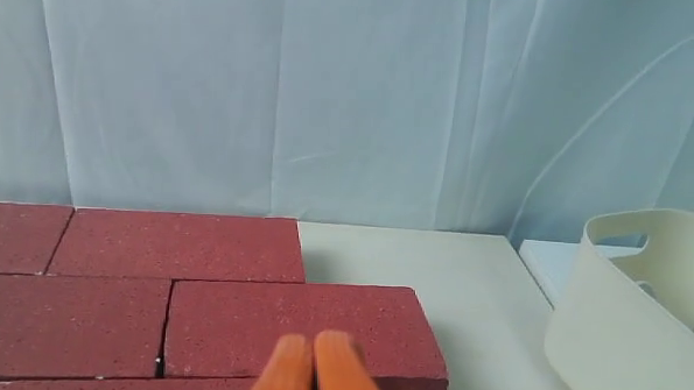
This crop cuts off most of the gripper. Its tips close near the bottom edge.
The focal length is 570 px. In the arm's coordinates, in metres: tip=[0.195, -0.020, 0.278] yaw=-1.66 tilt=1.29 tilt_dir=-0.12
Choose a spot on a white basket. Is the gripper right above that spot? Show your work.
White basket: at (631, 341)
Going straight down, the gripper lands: below the picture
Offset right in the picture ≈ 0.275 m
Offset up in the picture ≈ 0.232 m
Picture right, in the arm's axes = (cos(yaw), sin(yaw)) = (cos(-1.66), sin(-1.66)) = (-0.089, -0.996)
Picture up, in the arm's axes = (-sin(yaw), cos(yaw)) = (0.996, -0.089)
Move = offset right × picture right + offset up × picture up = 0.275 × (-0.089, -0.996) + 0.232 × (0.996, -0.089) = (0.207, -0.295) m
Target = tip + move = (0.195, -0.020) + (0.207, -0.295) = (0.402, -0.315) m
Distance to move = √(0.207² + (-0.295)²) = 0.360 m
Lined up (within 0.02 m)? 0.360 ≥ 0.02, so no
